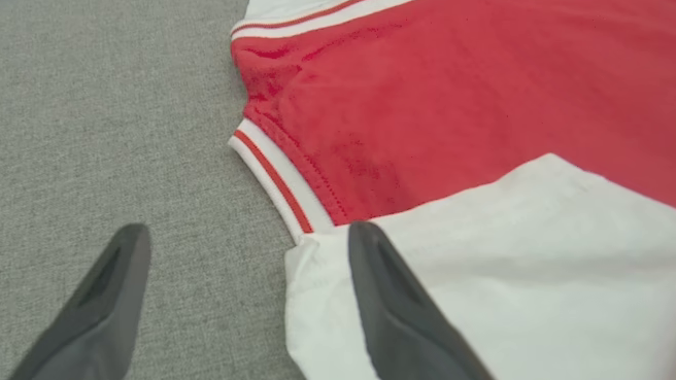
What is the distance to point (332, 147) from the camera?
187 millimetres

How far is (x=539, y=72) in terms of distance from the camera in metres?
0.229

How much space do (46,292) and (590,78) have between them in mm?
226

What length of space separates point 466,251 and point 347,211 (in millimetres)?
39

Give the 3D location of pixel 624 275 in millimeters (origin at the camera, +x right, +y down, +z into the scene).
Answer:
(84, 26, 167)

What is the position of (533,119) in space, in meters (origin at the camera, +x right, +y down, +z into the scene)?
(0.072, -0.027, 0.211)

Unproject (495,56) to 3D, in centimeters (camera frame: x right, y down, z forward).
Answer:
(6.5, -5.7, 23.5)

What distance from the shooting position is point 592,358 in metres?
0.153

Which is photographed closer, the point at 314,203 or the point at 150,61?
the point at 314,203

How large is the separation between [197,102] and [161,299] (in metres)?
0.092

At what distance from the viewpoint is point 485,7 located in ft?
0.842

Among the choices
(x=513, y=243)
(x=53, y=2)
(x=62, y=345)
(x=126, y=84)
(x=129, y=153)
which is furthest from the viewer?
(x=53, y=2)

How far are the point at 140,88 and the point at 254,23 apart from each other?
6.1cm

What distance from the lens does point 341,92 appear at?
0.204 m

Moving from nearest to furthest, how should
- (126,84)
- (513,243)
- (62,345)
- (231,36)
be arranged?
(62,345) → (513,243) → (126,84) → (231,36)

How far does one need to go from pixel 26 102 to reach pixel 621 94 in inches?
9.88

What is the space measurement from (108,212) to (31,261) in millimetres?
32

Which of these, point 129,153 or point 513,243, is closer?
point 513,243

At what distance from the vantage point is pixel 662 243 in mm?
174

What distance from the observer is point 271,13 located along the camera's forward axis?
9.53 inches

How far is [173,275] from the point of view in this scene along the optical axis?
15.9cm

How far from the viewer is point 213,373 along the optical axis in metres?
0.142

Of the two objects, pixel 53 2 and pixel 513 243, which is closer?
pixel 513 243
